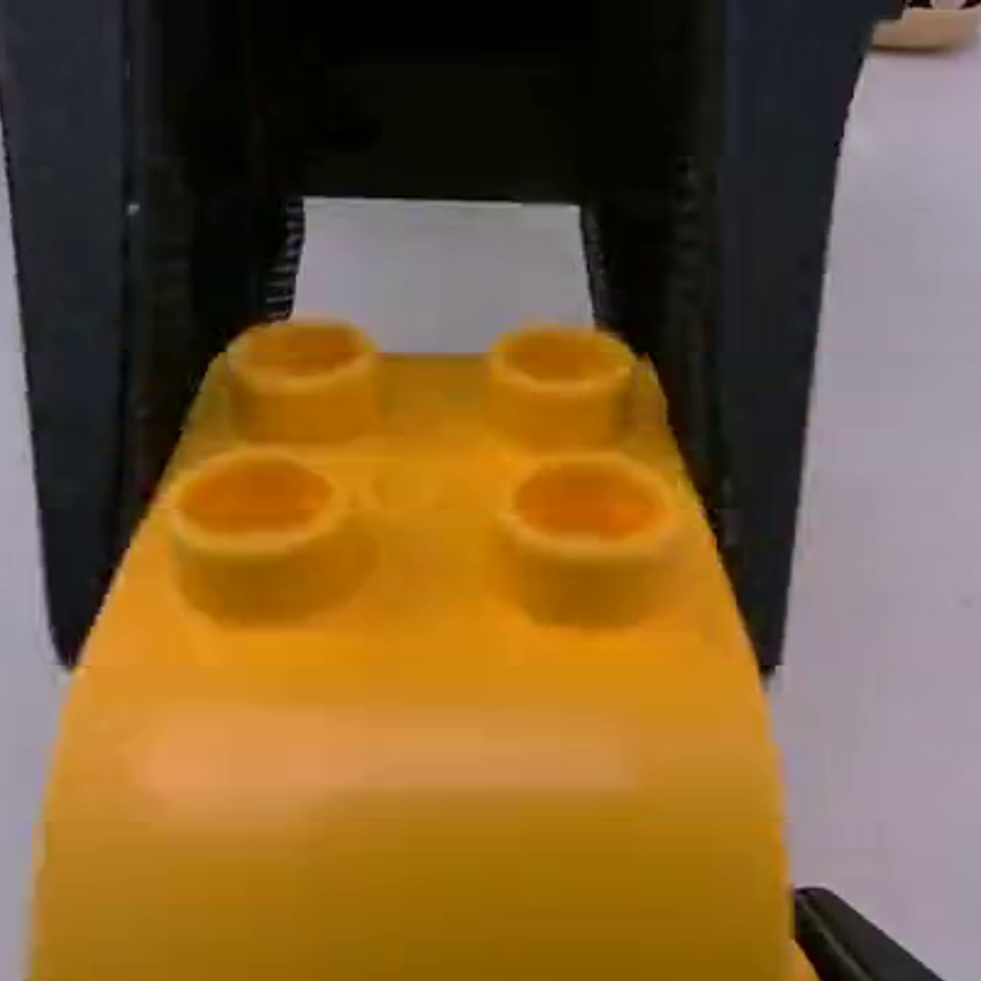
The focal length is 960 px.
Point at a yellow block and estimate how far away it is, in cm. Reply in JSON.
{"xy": [414, 869], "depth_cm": 4.1}
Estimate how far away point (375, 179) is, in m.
0.122
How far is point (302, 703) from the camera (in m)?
0.043
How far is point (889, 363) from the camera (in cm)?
20.4
